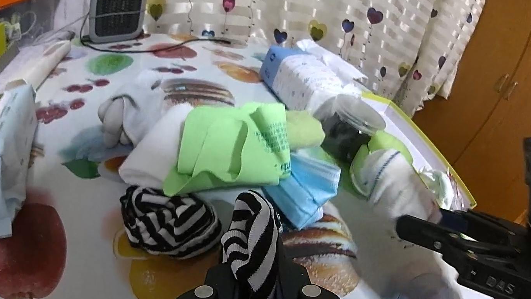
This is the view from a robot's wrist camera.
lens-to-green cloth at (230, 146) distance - 16 centimeters
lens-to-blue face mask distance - 18 centimeters
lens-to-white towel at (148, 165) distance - 16 centimeters
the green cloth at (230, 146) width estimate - 8 centimeters
